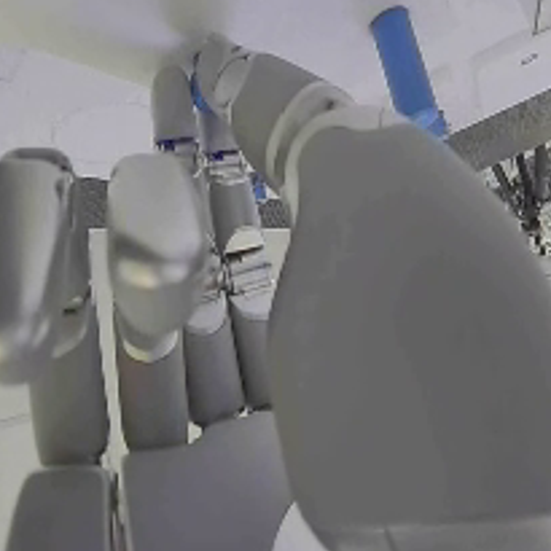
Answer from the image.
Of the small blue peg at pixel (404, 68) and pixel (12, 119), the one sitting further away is pixel (12, 119).
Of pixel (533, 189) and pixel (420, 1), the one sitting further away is pixel (533, 189).
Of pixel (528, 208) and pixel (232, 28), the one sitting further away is pixel (528, 208).
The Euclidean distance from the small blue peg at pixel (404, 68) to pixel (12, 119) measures 17.6 cm.
